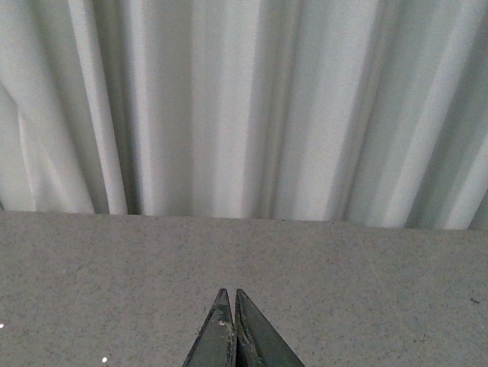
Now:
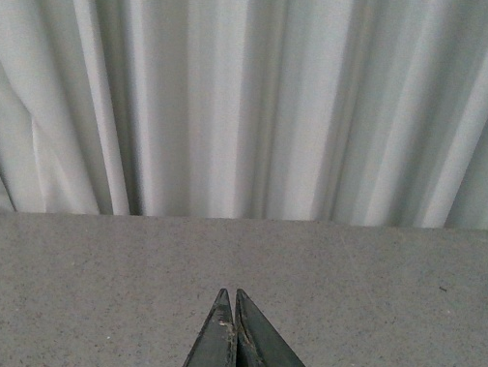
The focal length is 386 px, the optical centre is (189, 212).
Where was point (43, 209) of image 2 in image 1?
[33, 207]
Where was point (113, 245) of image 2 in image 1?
[109, 249]
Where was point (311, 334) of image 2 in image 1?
[332, 355]
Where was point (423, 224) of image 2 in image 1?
[446, 225]
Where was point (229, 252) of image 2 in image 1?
[237, 257]
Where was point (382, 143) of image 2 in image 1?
[406, 138]
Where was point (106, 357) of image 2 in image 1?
out of view
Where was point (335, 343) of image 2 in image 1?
[360, 366]
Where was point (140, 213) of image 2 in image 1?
[139, 212]
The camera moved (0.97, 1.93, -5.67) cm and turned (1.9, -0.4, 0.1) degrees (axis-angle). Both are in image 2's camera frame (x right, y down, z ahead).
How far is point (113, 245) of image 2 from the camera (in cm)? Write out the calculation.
Match in image 1: (109, 249)
Lens distortion: small
With the camera's turn undone = (109, 249) rotated by (-1.9, 0.4, -0.1) degrees = (112, 262)
Shift in y = 262 - 245 = 17 px
Pixels from centre = 262 - 212 = 50 px
Depth = (focal length * move down - pixels from centre * move ahead) / shift = (386 * 1.93 - 50 * (-5.67)) / 17 = (744.98 - (-283.5)) / 17 = 1028.48 / 17 = 60.5 cm
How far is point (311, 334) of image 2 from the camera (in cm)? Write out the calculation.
Match in image 1: (332, 355)
Lens distortion: small
With the camera's turn undone = (332, 355) rotated by (-1.9, 0.4, -0.1) degrees = (337, 370)
Shift in y = 370 - 334 = 36 px
Pixels from centre = 370 - 212 = 158 px
Depth = (focal length * move down - pixels from centre * move ahead) / shift = (386 * 1.93 - 158 * (-5.67)) / 36 = (744.98 - (-895.86)) / 36 = 1640.84 / 36 = 45.6 cm
